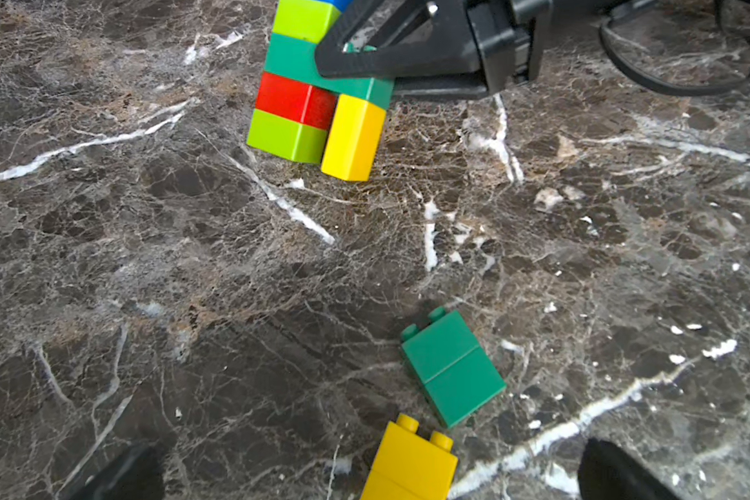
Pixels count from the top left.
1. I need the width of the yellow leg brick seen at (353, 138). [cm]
I'd estimate 2.8 cm.
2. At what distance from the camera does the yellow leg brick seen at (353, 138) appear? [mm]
Its depth is about 229 mm.
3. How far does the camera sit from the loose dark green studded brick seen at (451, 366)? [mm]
I'd estimate 196 mm.
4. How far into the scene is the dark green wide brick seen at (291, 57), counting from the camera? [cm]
22.9 cm.
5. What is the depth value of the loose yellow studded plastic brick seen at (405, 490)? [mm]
Approximately 176 mm.
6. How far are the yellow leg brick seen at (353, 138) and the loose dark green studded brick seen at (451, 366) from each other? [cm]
About 11.6 cm, straight-line.
